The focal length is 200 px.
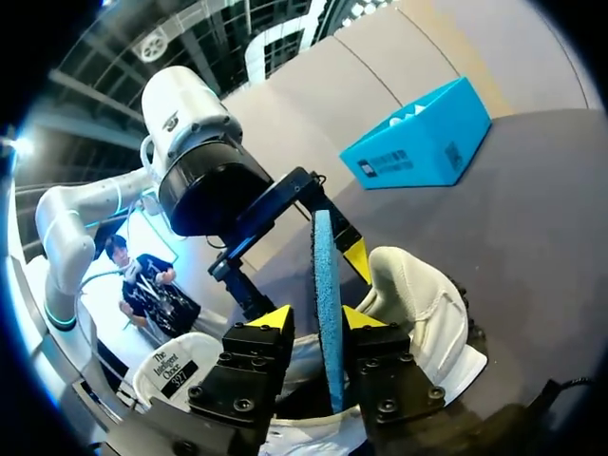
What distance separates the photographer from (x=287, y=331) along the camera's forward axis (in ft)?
0.315

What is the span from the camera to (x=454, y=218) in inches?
9.36

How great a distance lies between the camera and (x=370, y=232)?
39.7 centimetres

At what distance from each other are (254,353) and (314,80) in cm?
201.3

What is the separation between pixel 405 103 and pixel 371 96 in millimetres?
340

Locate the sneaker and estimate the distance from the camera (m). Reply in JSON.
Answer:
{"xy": [418, 304], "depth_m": 0.083}

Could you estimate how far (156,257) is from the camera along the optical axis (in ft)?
4.178

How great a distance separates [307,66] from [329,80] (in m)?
0.264

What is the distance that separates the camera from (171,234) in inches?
59.71

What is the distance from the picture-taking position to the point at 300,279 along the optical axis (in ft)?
1.513

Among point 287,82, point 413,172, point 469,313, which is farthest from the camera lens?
point 287,82

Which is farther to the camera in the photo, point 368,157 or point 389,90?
point 389,90

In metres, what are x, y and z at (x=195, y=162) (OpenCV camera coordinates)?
(-0.069, -0.040, 0.092)

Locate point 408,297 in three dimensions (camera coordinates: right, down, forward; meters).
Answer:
(0.044, 0.031, 0.086)

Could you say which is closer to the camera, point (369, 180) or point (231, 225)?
point (231, 225)

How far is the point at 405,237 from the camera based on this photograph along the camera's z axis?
29.9 centimetres

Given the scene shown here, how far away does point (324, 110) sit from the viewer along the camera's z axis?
157.2cm

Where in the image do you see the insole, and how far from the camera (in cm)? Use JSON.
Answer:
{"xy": [328, 275], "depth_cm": 7.3}

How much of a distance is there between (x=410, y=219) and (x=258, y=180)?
277 millimetres
